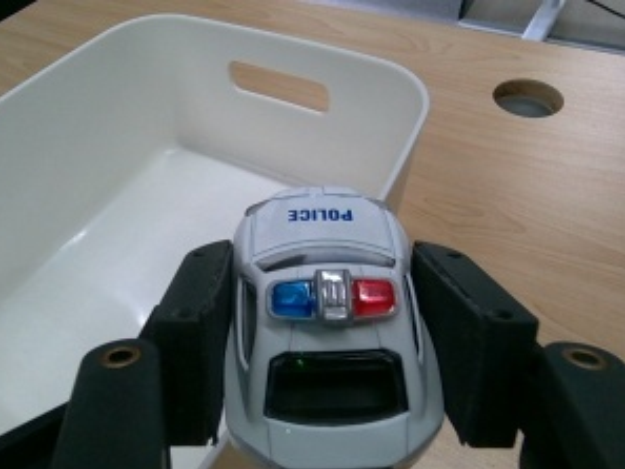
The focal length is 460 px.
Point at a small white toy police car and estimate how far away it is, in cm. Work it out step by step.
Location: (331, 366)
Edges: (232, 334), (426, 334)
Size in pixels = 426 − 232 = 194 px
Physical size ≈ 3.6 cm
Distance from the camera = focal length × physical size ÷ size in pixels = 460 × 3.6 ÷ 194 = 8.5 cm
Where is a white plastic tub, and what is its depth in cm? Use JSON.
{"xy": [15, 240], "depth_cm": 26.7}
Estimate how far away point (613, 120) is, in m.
0.320
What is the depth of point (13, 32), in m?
0.494
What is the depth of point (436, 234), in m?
0.274
